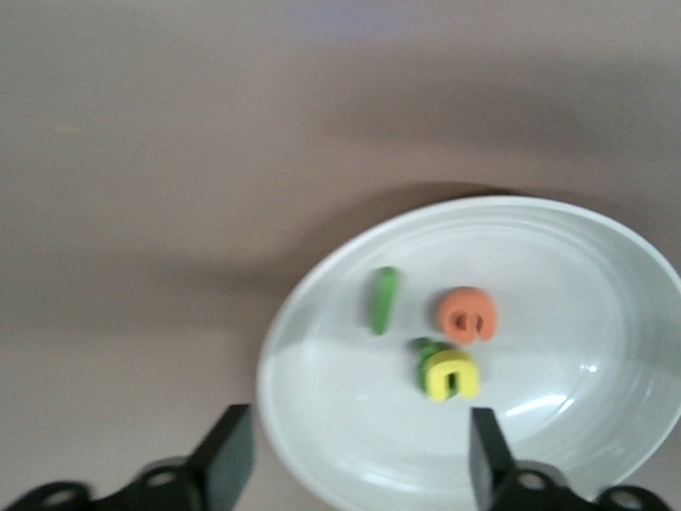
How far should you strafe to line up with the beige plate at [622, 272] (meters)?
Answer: right by 0.111
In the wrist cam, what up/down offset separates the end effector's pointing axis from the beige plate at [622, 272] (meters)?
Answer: up by 0.043
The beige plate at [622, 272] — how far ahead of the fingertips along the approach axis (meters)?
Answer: 0.056
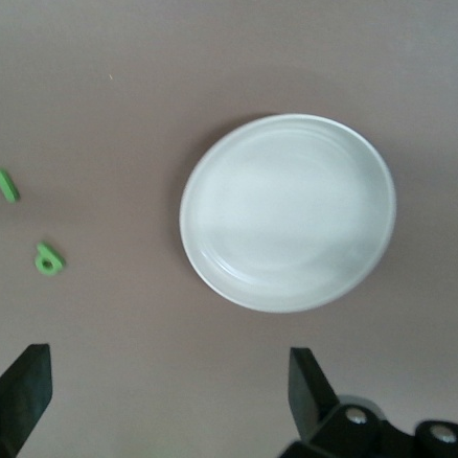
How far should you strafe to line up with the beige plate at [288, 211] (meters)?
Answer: right by 0.099
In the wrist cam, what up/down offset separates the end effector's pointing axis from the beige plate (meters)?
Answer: up by 0.029
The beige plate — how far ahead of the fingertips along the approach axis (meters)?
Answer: 0.237
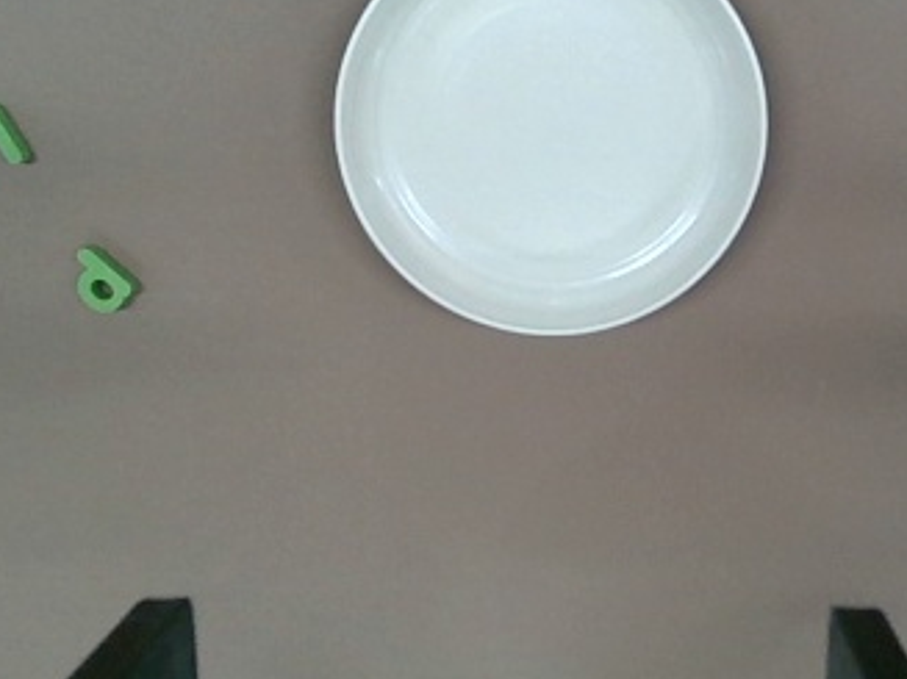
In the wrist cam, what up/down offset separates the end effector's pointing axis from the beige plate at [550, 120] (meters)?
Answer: up by 0.076
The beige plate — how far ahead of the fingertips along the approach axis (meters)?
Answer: 0.362
